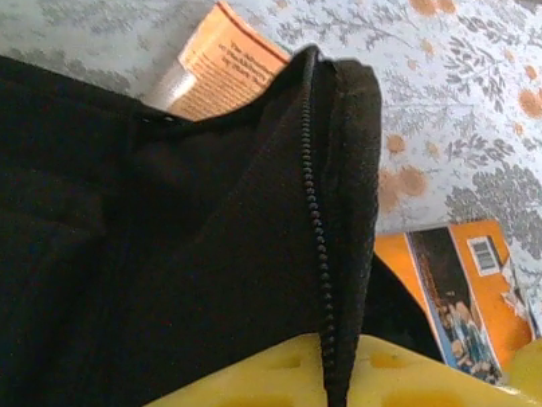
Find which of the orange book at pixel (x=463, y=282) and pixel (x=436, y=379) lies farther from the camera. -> the orange book at pixel (x=463, y=282)
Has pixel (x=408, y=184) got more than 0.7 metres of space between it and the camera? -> no
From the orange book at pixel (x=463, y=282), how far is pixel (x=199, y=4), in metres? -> about 0.333 metres
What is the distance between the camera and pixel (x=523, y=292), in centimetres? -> about 46.5 centimetres
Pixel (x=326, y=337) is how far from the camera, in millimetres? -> about 85 millimetres
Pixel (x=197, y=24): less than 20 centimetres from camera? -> no
